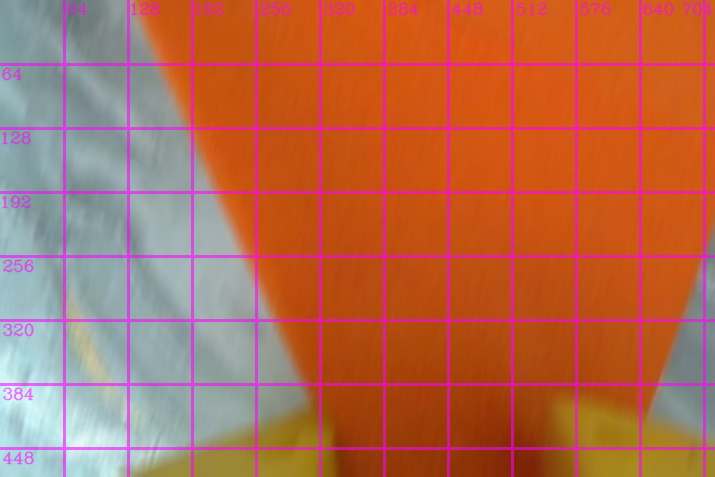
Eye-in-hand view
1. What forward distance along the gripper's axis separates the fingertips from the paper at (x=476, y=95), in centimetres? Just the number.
2.6
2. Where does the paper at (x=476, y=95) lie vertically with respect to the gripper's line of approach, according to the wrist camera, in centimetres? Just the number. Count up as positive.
3.8
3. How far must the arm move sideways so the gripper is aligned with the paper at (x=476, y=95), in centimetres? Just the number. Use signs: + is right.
0.4
